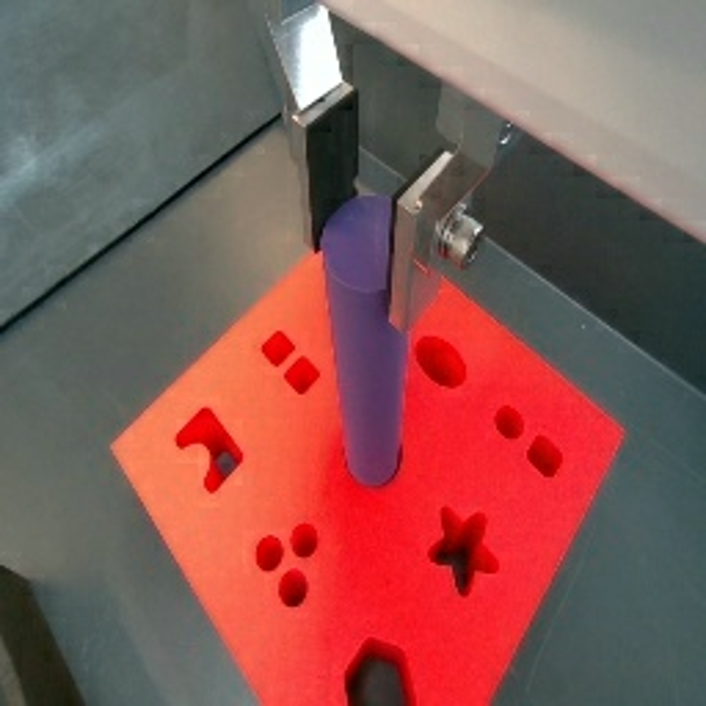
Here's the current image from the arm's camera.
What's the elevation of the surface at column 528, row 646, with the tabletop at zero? 0.0 in
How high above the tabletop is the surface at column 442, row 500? 1.9 in
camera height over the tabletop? 11.4 in
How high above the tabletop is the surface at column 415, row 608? 1.9 in
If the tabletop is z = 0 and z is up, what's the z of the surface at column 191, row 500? 1.9 in
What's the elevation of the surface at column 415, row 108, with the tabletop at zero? 2.2 in
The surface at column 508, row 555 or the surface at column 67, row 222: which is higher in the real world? The surface at column 508, row 555
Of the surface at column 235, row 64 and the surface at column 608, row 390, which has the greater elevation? The surface at column 235, row 64
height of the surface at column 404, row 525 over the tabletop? 1.9 in
